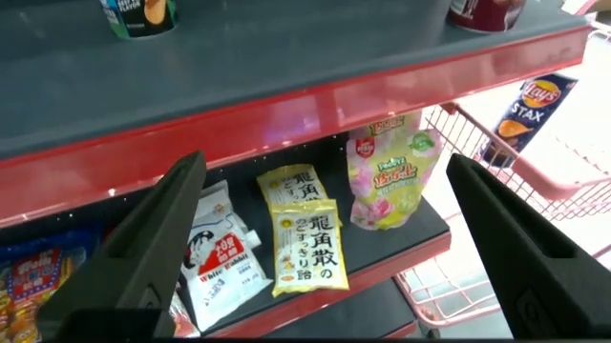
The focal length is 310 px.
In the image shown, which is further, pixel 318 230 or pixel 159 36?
pixel 318 230

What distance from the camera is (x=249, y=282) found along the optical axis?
541mm

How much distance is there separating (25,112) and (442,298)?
1043 mm

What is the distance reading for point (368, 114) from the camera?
26.0 cm

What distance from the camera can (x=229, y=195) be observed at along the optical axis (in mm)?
690

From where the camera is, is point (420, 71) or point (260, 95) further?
point (420, 71)

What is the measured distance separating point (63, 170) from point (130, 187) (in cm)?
4.0

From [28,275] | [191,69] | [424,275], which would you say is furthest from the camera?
[424,275]

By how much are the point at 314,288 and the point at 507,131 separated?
45.9cm

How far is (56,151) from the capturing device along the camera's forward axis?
196mm

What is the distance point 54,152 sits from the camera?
0.642 feet

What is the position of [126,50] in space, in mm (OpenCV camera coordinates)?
(-165, -119, 287)

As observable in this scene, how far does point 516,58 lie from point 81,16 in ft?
1.52

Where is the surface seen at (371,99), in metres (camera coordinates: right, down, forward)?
(0.055, -0.065, 0.257)

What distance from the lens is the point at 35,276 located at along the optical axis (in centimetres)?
53.3

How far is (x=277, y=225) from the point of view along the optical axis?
0.61 m

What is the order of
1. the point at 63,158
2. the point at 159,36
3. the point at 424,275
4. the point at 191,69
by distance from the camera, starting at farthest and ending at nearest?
the point at 424,275, the point at 159,36, the point at 191,69, the point at 63,158

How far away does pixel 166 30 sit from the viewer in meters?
0.31

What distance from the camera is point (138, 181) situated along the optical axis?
0.22 metres

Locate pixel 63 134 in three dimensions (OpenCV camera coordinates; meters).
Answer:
(-0.154, -0.028, 0.199)

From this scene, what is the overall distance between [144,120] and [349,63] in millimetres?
159

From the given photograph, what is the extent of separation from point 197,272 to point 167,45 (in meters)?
0.38

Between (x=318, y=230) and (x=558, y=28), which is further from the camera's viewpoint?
(x=318, y=230)
